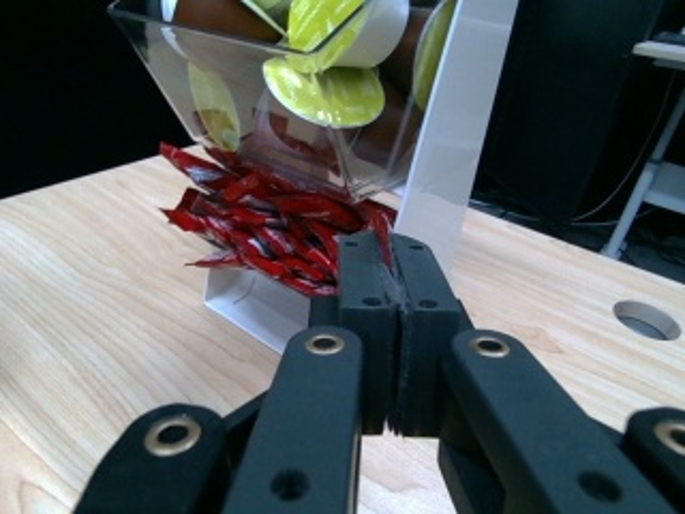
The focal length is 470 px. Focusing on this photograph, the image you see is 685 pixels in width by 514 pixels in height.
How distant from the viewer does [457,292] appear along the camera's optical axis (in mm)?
389

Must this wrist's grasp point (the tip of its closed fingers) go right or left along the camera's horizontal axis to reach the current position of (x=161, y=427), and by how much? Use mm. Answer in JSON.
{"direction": "left", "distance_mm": 32}

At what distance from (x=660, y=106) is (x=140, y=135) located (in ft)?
5.40

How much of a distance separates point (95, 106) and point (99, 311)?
897mm

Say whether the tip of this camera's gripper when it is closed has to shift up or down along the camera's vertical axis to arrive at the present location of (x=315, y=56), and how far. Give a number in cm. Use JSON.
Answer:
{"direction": "up", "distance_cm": 7.9}

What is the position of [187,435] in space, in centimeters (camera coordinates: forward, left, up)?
(6.0, 2.0, -2.3)

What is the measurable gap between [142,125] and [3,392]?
101.0cm

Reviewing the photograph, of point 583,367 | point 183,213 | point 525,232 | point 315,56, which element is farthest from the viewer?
point 525,232

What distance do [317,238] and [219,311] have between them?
0.12 meters

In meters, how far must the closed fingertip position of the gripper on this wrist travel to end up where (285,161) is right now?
0.13

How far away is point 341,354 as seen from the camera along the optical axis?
2.79 inches

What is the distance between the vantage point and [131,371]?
0.29 meters

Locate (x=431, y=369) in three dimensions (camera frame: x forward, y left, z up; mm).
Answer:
(81, -16, -20)

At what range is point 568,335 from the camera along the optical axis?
1.159 feet

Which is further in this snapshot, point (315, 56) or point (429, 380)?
point (315, 56)

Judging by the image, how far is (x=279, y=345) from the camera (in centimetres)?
31.7

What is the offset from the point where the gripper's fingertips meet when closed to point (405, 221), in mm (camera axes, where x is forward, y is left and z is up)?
(139, -25, 25)

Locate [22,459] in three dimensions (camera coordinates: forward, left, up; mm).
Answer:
(237, 165, -104)

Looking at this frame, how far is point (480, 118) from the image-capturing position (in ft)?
0.92

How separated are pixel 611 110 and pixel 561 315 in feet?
4.07

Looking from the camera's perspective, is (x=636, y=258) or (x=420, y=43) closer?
(x=420, y=43)

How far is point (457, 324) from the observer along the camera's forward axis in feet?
0.26

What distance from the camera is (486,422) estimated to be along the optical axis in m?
0.06

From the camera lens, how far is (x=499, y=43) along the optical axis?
0.26m

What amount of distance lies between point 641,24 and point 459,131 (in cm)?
132.0

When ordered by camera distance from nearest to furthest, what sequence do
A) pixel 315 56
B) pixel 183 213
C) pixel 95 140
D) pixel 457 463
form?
pixel 457 463, pixel 315 56, pixel 183 213, pixel 95 140

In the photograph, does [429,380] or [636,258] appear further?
[636,258]
